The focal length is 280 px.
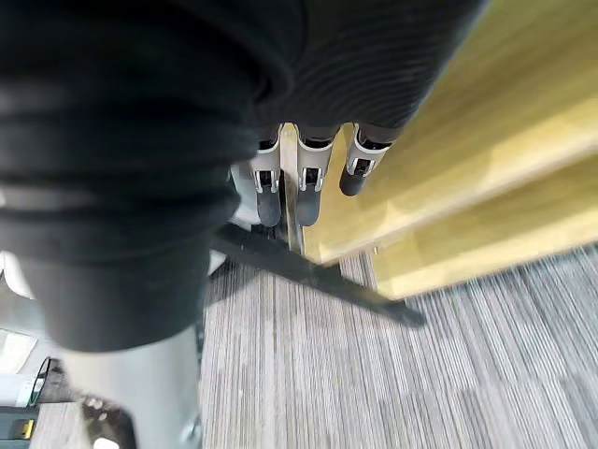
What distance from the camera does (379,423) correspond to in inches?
19.05

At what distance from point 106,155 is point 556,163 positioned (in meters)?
0.27

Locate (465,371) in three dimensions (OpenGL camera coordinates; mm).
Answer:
(263, -202, -426)

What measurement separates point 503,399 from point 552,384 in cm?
6.3

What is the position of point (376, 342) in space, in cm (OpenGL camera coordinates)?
(16.2, -20.1, -53.8)

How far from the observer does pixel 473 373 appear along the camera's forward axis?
41.9cm

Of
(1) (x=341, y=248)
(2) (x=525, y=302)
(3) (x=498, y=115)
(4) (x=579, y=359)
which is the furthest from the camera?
(2) (x=525, y=302)

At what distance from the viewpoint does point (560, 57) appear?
0.644ft

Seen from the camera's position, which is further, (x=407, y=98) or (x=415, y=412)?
(x=415, y=412)

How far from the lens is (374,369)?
522mm

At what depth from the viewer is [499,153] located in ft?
0.73

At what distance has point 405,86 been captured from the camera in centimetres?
6.3

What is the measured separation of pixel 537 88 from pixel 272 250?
245mm

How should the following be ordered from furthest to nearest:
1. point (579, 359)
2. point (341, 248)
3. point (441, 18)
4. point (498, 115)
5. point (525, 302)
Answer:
point (525, 302), point (579, 359), point (341, 248), point (498, 115), point (441, 18)

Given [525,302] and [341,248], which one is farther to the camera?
[525,302]

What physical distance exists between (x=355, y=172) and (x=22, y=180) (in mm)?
131

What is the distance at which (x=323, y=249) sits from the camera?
1.025ft

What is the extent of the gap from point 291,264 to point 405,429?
0.38 meters

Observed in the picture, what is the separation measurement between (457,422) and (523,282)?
0.23 meters

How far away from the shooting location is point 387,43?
0.05 metres

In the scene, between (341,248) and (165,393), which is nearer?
(165,393)

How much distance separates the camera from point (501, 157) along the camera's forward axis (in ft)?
0.72

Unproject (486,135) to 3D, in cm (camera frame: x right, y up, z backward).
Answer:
(15.8, 8.2, -22.7)
